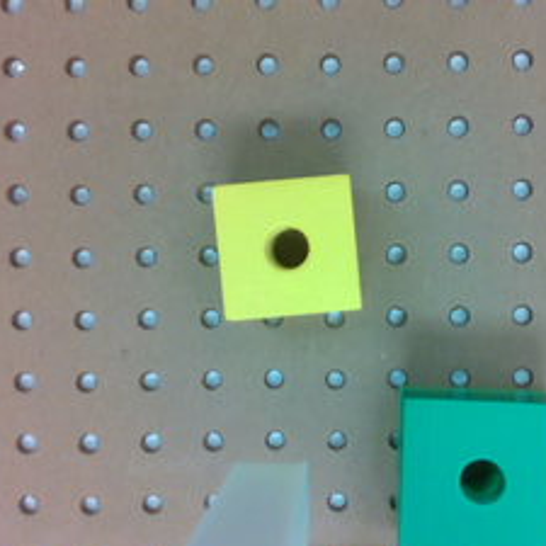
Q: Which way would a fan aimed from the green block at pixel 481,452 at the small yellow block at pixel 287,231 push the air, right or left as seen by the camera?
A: Left
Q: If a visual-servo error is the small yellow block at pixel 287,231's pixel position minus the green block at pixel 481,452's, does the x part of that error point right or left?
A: Left
